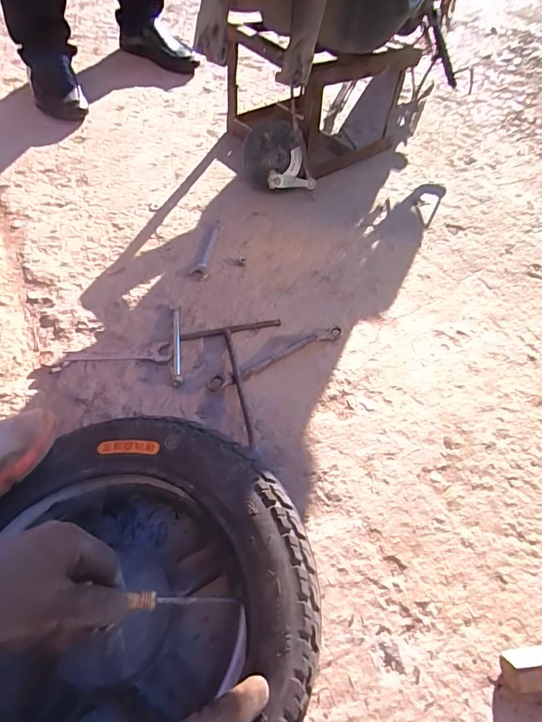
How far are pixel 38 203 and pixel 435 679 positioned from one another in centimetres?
93.7

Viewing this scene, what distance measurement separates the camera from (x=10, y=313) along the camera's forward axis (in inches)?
26.69

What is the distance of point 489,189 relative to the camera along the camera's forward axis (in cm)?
93.4

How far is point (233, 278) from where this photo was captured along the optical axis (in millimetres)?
752

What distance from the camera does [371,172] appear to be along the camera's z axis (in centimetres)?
95.2

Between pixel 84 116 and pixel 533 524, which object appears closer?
pixel 533 524

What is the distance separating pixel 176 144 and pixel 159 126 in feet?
0.262

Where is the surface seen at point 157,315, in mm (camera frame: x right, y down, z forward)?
(-177, -72, 696)

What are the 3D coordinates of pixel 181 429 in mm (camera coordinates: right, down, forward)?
(-95, 72, 471)

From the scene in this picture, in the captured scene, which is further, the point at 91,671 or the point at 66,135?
the point at 66,135

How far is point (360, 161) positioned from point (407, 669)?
91.7 centimetres

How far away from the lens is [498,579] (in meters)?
0.492

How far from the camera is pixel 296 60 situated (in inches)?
25.25

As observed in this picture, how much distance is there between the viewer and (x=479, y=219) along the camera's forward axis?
879 millimetres

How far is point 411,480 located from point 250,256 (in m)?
0.459

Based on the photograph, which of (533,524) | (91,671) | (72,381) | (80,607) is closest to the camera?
(80,607)

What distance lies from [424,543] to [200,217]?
2.178 feet

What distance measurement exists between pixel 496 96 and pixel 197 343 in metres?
1.126

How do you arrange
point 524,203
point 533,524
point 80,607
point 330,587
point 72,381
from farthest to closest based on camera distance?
point 524,203, point 72,381, point 533,524, point 330,587, point 80,607

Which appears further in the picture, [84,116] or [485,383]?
[84,116]

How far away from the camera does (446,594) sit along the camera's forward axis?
48.1 cm

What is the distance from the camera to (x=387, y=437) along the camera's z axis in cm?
58.9

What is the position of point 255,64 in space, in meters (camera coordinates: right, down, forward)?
(-0.044, -0.809, 1.211)
